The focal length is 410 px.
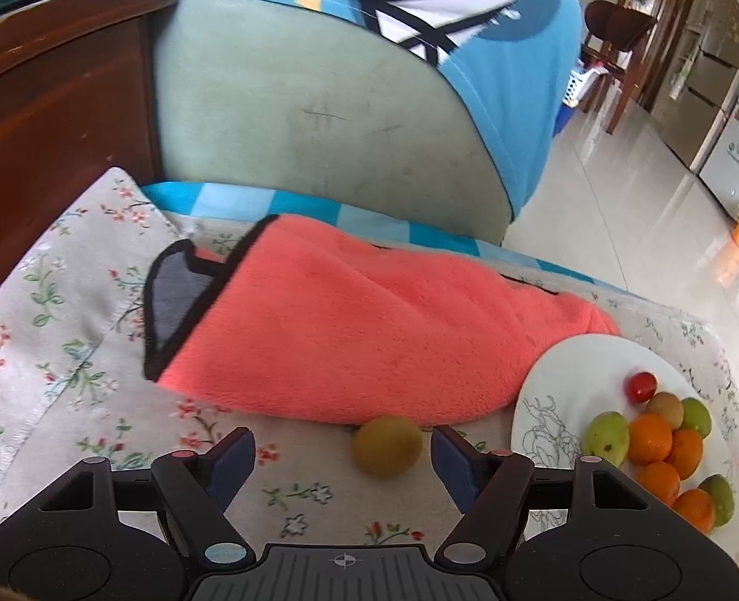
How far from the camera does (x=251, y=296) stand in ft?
0.610

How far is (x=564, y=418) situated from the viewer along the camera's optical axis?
0.202m

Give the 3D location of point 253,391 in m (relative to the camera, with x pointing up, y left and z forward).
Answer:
(-0.040, 0.051, 0.172)

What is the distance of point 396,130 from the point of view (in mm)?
278

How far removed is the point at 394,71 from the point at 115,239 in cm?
21.5

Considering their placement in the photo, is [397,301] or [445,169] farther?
[445,169]

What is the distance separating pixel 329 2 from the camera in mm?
217

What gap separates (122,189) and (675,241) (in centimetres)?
164.2

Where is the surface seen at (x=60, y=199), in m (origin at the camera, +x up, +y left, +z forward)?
(0.071, 0.198, 0.203)

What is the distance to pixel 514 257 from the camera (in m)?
0.321

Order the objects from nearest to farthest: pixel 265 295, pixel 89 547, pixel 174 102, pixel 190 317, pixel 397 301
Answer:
pixel 89 547 → pixel 190 317 → pixel 265 295 → pixel 397 301 → pixel 174 102

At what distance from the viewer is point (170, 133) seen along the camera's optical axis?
1.001ft

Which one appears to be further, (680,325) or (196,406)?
(680,325)

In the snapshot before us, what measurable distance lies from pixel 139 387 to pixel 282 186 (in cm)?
21.0

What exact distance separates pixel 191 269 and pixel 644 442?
0.266m

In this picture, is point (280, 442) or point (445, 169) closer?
point (280, 442)

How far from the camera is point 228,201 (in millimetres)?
297

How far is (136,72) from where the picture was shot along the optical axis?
237 millimetres

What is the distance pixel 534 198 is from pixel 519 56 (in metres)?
0.952

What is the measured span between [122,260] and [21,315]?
8.1 centimetres

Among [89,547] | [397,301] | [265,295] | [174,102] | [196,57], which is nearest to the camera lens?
[89,547]

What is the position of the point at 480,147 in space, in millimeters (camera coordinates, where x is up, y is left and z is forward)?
(111, -80, 272)

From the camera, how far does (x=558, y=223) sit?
3.332ft
